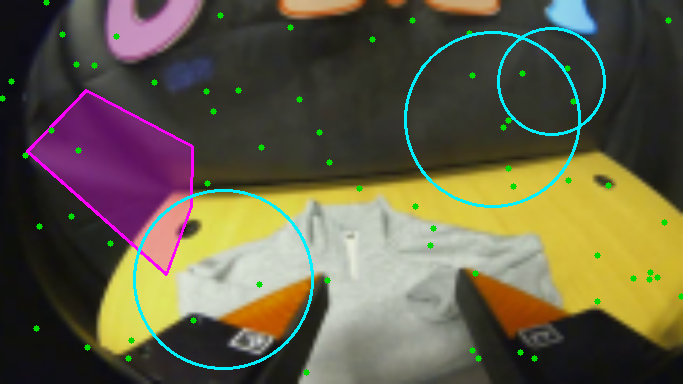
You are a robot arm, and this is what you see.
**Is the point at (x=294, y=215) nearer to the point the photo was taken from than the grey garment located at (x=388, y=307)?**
no

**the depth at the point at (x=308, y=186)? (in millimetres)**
487

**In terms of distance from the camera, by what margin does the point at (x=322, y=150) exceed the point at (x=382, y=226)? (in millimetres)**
92

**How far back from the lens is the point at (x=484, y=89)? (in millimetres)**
361

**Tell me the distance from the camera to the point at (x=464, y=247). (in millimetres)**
301

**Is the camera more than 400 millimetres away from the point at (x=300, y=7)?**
no

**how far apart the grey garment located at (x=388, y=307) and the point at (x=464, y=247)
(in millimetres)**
141

